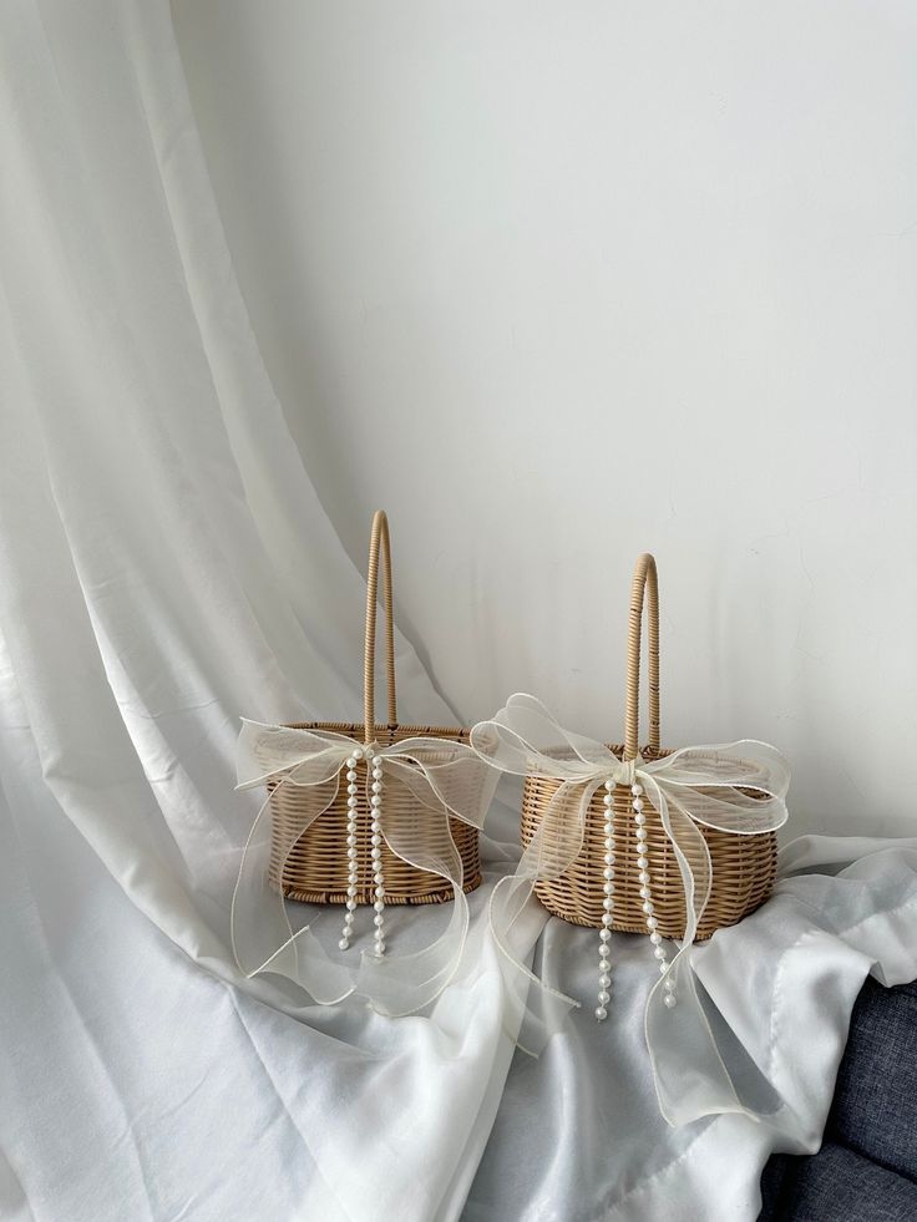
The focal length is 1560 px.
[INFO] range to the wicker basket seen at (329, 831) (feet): 4.5
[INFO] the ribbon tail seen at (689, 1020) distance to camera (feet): 3.9
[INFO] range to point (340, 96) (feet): 5.3
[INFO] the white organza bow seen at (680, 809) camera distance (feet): 4.0
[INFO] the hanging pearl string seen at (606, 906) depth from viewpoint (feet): 4.1
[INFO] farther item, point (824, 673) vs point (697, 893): point (824, 673)
